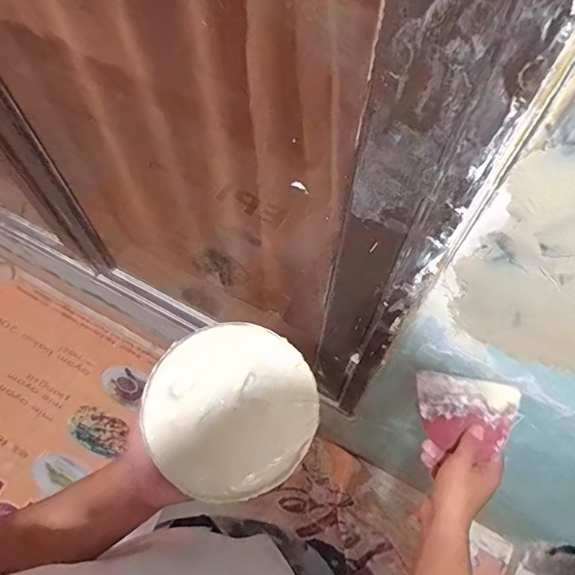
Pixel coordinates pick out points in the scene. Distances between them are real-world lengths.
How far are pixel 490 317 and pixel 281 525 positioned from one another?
105.6 centimetres

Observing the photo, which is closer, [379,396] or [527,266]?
[527,266]

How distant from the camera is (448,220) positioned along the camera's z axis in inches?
16.58

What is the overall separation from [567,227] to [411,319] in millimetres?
252

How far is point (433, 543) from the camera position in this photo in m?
0.484

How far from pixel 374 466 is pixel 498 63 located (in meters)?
1.226

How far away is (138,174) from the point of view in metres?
1.236

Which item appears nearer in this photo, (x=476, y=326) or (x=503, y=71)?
(x=503, y=71)

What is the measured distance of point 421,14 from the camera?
0.298m

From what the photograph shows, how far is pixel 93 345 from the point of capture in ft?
4.975

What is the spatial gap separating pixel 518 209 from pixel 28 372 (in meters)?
1.525

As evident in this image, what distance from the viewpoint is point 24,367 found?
4.826 ft

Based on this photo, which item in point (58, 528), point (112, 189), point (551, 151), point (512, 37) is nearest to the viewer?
point (512, 37)

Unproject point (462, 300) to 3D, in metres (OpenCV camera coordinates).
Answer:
(0.192, 0.015, 0.502)

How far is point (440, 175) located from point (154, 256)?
1190 mm

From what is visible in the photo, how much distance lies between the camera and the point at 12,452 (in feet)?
4.418

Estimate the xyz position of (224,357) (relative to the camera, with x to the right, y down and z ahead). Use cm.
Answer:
(-5.8, 6.4, 42.4)

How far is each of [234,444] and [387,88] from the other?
0.318 m

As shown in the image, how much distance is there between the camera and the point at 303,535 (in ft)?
4.230

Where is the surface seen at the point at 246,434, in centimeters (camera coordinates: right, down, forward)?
(-3.6, 12.9, 40.2)

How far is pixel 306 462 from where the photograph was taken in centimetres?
136.4

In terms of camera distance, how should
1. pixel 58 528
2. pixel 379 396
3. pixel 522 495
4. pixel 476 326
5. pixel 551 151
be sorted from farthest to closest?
pixel 379 396 > pixel 522 495 > pixel 476 326 > pixel 58 528 > pixel 551 151

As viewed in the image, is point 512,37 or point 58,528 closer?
point 512,37
